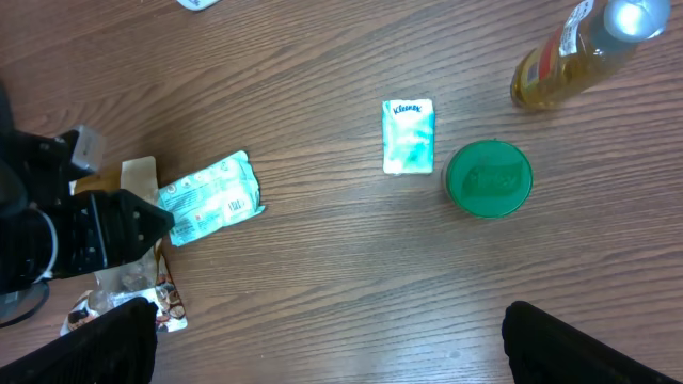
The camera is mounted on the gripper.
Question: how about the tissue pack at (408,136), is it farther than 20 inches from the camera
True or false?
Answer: False

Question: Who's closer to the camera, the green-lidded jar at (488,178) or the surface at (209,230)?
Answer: The green-lidded jar at (488,178) is closer.

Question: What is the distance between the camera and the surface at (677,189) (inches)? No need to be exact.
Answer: Maybe 13 inches.

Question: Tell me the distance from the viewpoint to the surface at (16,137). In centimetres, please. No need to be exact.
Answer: Maybe 27 centimetres.

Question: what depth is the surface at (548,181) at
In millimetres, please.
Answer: It's roughly 349 millimetres from the lens.

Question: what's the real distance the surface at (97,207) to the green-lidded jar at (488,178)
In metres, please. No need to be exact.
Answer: I get 0.32 metres.

